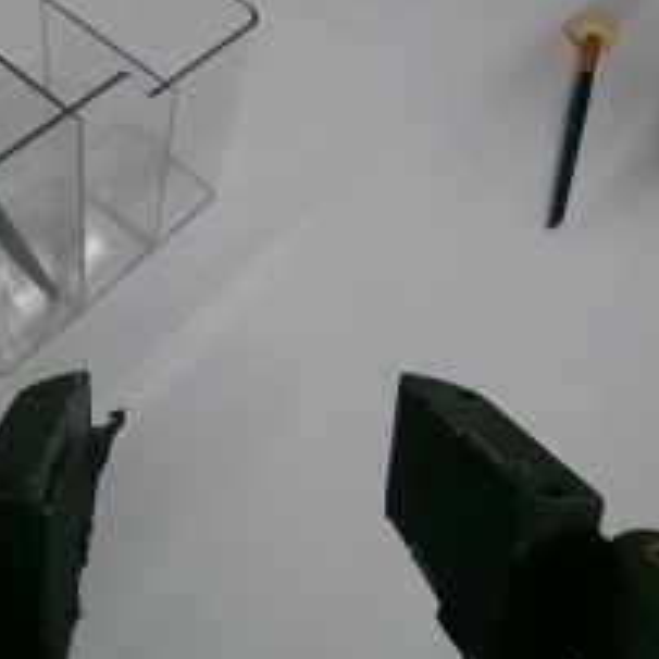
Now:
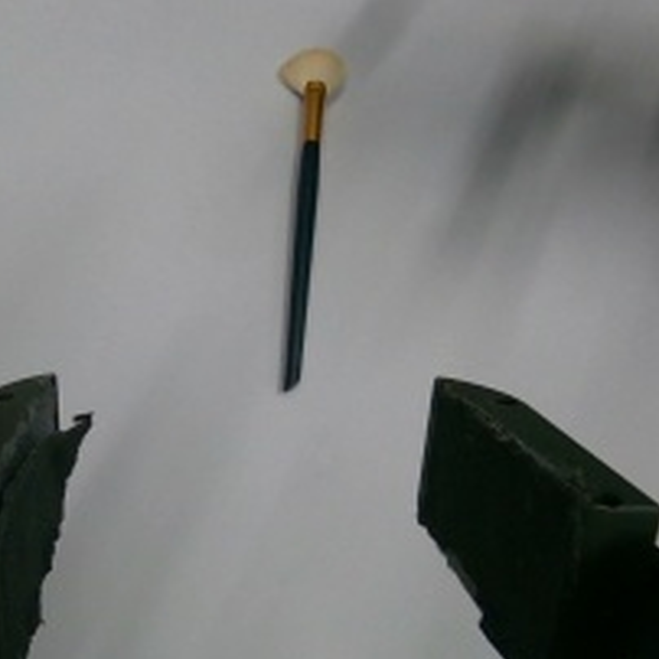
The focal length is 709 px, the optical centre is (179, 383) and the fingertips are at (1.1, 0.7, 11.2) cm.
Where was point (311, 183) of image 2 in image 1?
[583, 100]
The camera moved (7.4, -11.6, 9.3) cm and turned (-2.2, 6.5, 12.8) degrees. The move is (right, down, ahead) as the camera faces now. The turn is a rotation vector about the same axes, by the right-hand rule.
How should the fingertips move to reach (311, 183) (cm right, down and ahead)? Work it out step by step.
Same point in image 1: (583, 100)
Lens distortion: small
With the camera's turn undone = (583, 100) rotated by (2.2, -6.5, -12.8) degrees = (418, 12)
Shift in y = 12 - 183 = -171 px
Pixels from centre = 12 - 383 = -371 px
Depth = (focal length × move down - pixels from centre × move ahead) / shift = (709 × (-11.6) - (-371) × 9.3) / (-171) = (-8224.4 - (-3450.3)) / (-171) = -4774.1 / (-171) = 27.9 cm
Right of the camera = (x - centre x) × depth / focal length = (311 - 179) × 27.9 / 709 = 5.2 cm
Down from the camera = (y - centre y) × depth / focal length = (183 - 383) × 27.9 / 709 = -7.9 cm
From the fingertips = (right, down, depth) - fingertips = (5.2, -7.9, 27.9) - (1.1, 0.7, 11.2) = (4.1, -8.6, 16.7) cm
Between the fingers? no
